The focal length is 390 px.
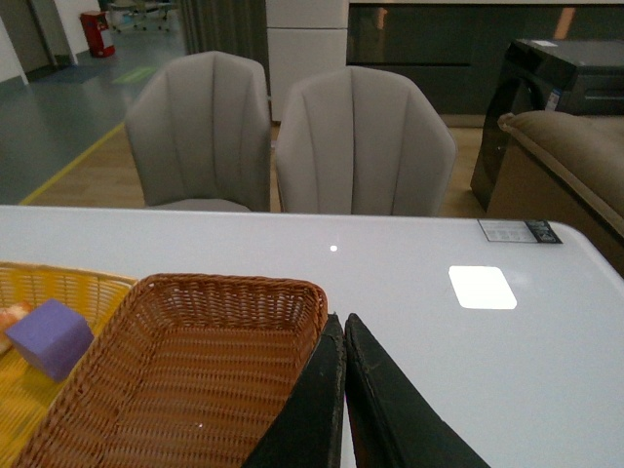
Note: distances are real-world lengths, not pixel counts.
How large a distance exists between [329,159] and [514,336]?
644 mm

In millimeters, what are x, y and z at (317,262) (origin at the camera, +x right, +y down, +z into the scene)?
(8, 41, 657)

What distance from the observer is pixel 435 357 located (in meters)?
0.495

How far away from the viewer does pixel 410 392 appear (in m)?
0.071

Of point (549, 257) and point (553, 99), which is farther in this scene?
point (553, 99)

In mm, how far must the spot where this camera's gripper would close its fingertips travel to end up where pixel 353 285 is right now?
510

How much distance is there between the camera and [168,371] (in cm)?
45.0

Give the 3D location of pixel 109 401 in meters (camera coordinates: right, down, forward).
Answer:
(-0.212, 0.170, 0.403)

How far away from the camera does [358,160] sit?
102.8 cm

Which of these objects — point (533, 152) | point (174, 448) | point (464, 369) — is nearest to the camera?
point (174, 448)

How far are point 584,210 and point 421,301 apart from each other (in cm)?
82.6

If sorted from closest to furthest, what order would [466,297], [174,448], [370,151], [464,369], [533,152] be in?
[174,448], [464,369], [466,297], [370,151], [533,152]

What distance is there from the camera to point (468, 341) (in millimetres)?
521

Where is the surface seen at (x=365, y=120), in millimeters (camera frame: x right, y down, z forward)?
(135, -302, 990)

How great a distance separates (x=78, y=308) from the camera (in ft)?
1.722

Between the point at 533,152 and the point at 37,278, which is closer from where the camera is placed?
the point at 37,278

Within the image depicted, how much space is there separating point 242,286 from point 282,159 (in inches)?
20.67

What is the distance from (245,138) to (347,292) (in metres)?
0.705

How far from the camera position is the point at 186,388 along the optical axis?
1.424 ft

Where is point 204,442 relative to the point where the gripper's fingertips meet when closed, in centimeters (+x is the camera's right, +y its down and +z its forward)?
(-11.5, 17.9, 28.2)

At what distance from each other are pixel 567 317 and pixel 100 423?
0.617 m

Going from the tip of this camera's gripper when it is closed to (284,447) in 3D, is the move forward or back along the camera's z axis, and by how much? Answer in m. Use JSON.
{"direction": "back", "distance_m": 0.042}

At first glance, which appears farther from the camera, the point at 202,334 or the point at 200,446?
the point at 202,334

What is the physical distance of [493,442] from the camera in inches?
16.08

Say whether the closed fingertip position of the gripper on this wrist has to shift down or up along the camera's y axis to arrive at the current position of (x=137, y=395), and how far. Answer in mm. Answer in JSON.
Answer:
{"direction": "down", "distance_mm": 151}

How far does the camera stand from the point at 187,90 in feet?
3.680

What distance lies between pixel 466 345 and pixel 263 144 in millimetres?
800
